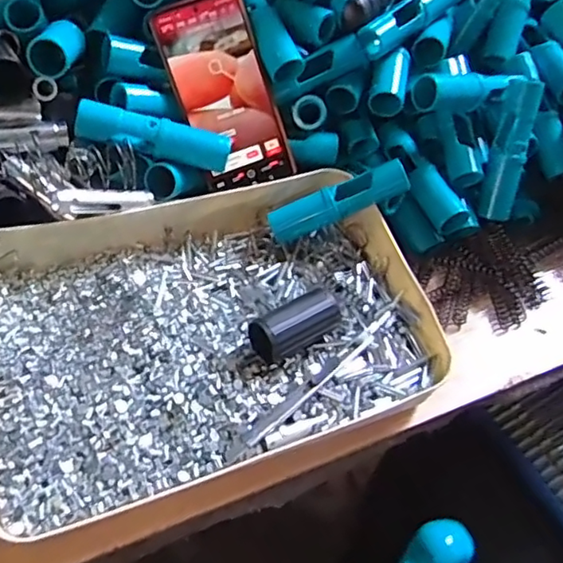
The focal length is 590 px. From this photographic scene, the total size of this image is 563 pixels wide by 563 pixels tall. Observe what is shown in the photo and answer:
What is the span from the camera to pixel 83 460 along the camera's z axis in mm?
371

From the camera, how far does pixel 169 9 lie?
0.459 metres

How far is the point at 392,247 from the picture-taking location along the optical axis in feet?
1.590

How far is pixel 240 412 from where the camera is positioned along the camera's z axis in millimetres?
399

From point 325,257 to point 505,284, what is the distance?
159mm

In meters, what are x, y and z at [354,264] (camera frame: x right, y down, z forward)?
(0.062, -0.014, 0.502)

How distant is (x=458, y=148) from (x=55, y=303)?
1.190 feet

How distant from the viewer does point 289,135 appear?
51.9 cm

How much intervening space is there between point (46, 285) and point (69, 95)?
151 millimetres

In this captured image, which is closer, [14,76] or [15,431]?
[15,431]

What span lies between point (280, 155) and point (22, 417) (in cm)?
28.8

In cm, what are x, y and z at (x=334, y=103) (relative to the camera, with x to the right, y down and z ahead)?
(4.7, -15.9, 52.4)

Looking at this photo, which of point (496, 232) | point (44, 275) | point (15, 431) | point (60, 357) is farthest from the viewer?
point (496, 232)

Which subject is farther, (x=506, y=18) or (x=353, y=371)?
(x=506, y=18)

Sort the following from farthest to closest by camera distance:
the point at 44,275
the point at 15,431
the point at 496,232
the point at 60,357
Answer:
the point at 496,232, the point at 44,275, the point at 60,357, the point at 15,431

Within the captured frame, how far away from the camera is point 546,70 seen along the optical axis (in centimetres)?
54.8

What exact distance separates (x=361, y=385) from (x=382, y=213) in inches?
6.35

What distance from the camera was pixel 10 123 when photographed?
436mm

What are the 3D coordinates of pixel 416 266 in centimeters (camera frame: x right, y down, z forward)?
(12.1, -1.4, 54.0)

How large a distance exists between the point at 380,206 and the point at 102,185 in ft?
0.768

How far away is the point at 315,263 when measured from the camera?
0.508 metres

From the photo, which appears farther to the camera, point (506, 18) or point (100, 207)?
point (506, 18)

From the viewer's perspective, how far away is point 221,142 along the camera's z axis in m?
0.464
